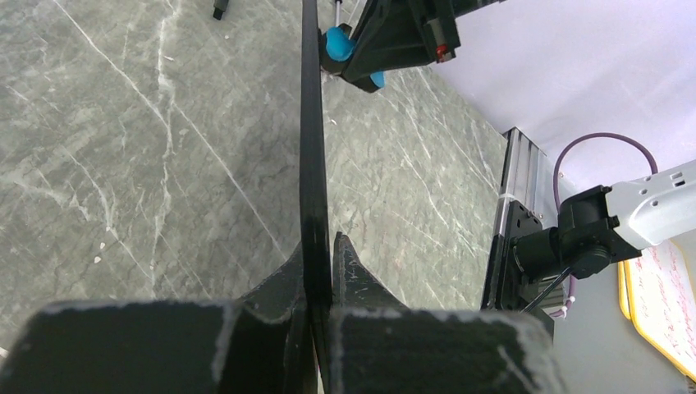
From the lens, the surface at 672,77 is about 53 centimetres away.
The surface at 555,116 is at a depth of 65 centimetres.
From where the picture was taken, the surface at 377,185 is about 43 centimetres away.
